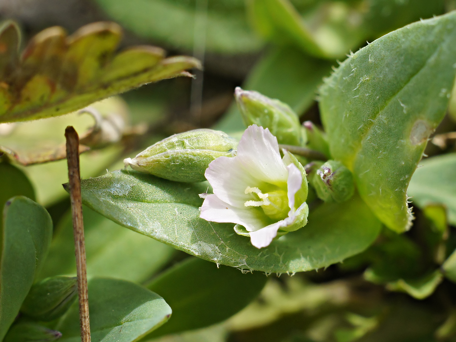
<question>Please report the distance between the lens and the white petal at [231, 213]. Measure in meters.</question>
<answer>0.045 m</answer>
<question>Under 0.038 m from the camera, the plant stem at [304, 152]? Reply YES or NO.</question>
<answer>NO</answer>
<question>How long would a straight line from the white petal at [231, 213] to the plant stem at [304, 152] be (meters)?</question>
<answer>0.009 m</answer>
<question>Does the gap between the lens and the point at [271, 120] exceed 0.1 m? Reply YES or NO.</question>
<answer>NO</answer>
<question>From this vantage point, how far off is the pointed leaf at [220, 240] (meters)?</question>
<answer>0.045 m</answer>
<question>Is the separation between the green seed capsule at [184, 155] and the camera under 0.02 m? Reply YES or NO.</question>
<answer>NO</answer>
